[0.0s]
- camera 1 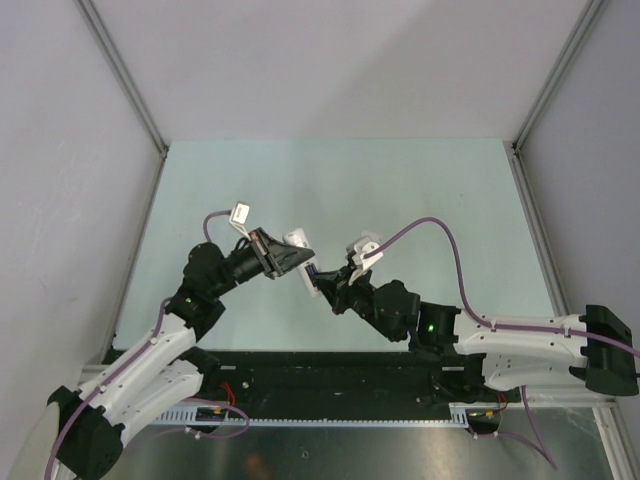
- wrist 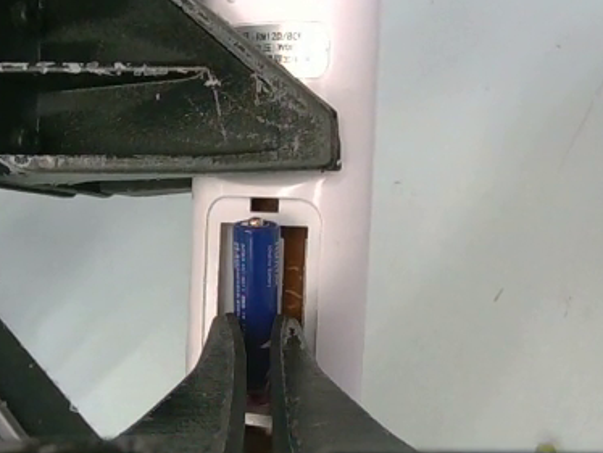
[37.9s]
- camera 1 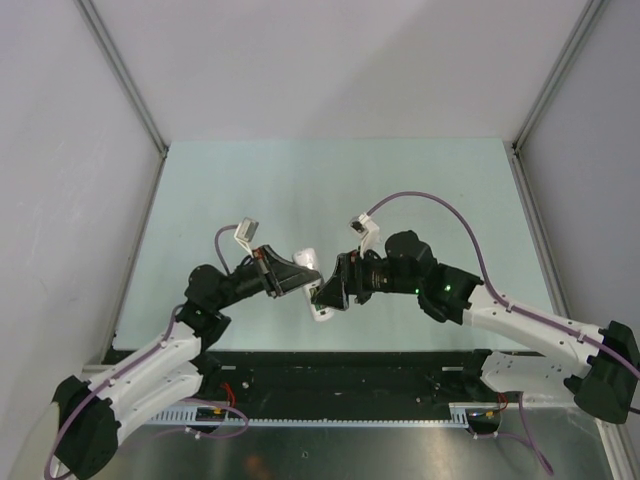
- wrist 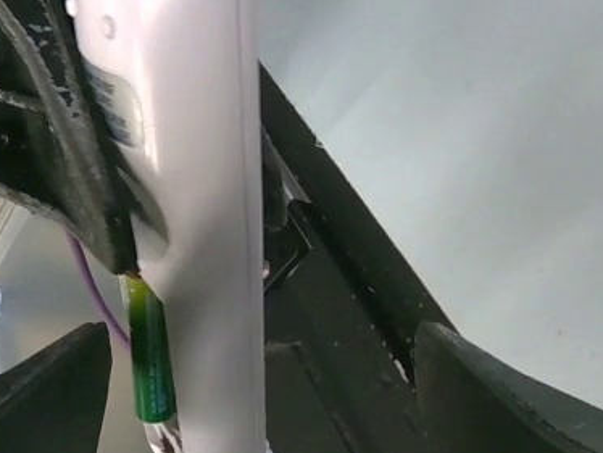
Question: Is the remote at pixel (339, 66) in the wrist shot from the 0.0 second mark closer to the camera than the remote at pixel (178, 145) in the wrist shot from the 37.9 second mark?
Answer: no

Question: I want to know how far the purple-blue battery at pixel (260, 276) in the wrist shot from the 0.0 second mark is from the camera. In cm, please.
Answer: 14.0 centimeters

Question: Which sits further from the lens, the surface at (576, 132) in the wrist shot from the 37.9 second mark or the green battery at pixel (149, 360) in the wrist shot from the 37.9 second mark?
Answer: the surface at (576, 132) in the wrist shot from the 37.9 second mark

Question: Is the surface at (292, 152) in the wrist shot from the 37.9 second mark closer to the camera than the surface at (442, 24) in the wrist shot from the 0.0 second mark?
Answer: yes

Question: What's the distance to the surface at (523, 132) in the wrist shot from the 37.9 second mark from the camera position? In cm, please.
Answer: 35.3 centimeters

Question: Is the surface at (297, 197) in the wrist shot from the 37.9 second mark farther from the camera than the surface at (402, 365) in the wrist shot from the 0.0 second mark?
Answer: yes

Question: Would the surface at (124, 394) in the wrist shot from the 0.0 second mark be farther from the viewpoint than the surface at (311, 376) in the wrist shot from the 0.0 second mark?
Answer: yes

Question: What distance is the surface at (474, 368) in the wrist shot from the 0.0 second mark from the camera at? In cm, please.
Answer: 37.4 centimeters

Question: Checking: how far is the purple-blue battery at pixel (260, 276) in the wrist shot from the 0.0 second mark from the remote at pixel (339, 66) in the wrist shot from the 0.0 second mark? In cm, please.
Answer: 5.3 centimeters

